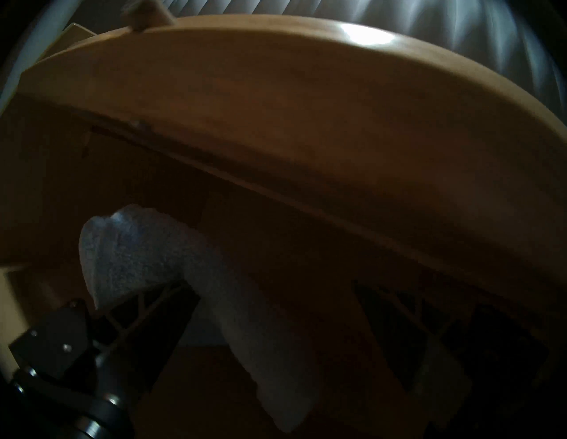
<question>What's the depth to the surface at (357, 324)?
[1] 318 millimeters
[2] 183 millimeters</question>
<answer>1</answer>
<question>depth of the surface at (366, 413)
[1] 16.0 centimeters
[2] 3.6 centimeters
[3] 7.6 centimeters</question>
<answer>1</answer>
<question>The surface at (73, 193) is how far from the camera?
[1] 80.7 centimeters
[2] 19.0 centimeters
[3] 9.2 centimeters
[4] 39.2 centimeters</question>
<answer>2</answer>
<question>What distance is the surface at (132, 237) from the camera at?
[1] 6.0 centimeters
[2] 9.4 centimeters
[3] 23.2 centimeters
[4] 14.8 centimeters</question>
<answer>2</answer>
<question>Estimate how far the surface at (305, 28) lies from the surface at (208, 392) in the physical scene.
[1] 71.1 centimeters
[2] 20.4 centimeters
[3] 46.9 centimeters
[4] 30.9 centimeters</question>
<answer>2</answer>
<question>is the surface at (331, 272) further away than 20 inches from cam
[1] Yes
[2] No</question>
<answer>2</answer>
